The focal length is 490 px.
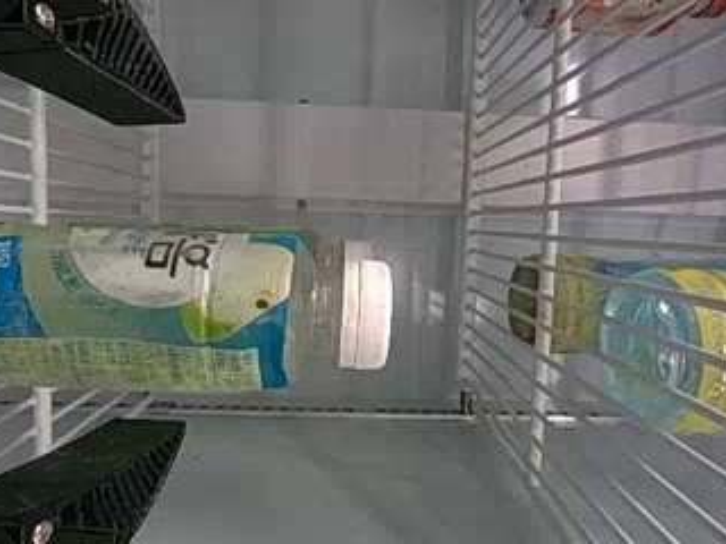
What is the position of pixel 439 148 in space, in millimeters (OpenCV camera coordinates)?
(68, -110, 439)

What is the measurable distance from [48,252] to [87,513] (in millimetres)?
79

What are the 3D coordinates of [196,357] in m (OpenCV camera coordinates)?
(-0.054, 0.028, 0.160)

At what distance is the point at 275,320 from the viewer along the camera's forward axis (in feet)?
0.511

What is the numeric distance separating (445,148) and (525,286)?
0.572 ft

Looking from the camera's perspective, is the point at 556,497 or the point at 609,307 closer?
the point at 609,307

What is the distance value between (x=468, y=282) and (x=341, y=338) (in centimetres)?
29.4

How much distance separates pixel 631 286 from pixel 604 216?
306mm

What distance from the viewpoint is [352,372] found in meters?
0.465

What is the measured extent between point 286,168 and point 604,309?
0.298 meters

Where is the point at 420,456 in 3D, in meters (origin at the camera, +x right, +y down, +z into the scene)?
(0.043, 0.136, 0.362)

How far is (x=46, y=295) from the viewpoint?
0.500 ft

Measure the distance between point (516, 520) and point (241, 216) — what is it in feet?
1.051

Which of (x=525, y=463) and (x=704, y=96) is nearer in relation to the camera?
(x=704, y=96)

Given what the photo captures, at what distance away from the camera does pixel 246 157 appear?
1.426 ft

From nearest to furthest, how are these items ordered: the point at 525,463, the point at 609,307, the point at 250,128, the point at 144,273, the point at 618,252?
the point at 144,273, the point at 609,307, the point at 525,463, the point at 250,128, the point at 618,252

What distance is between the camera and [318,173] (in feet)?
1.438

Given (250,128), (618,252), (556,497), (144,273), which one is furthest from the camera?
(618,252)

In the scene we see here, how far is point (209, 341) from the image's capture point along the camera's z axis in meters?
0.157

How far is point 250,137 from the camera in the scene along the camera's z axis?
17.07 inches

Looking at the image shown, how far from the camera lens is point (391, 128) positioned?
0.436 metres

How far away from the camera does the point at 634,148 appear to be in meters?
0.448

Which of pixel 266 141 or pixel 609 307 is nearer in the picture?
pixel 609 307
